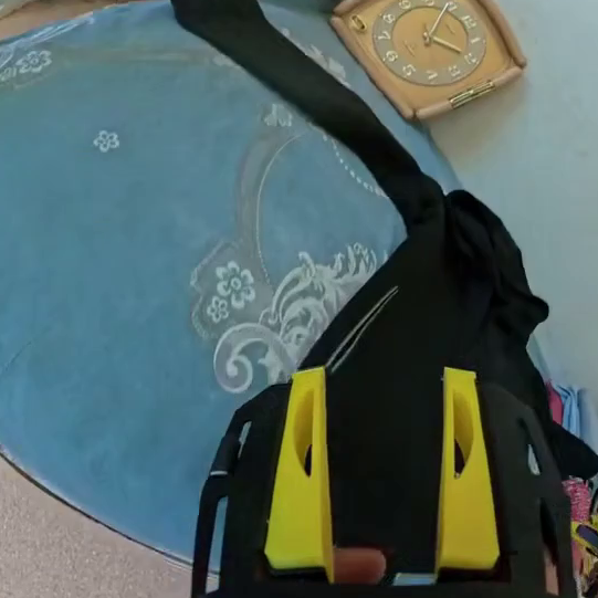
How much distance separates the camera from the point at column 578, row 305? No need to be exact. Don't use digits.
one hundred centimetres
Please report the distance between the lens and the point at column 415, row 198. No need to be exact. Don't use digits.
sixty-one centimetres
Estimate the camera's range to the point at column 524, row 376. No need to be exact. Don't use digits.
seventy-eight centimetres
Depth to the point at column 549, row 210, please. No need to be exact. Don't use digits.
eighty-seven centimetres
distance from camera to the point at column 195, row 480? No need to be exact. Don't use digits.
twenty-three centimetres
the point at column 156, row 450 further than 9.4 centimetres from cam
yes
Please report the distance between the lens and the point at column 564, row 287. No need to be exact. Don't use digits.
one hundred centimetres
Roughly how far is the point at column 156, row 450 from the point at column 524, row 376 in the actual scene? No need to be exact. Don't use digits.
ninety-nine centimetres
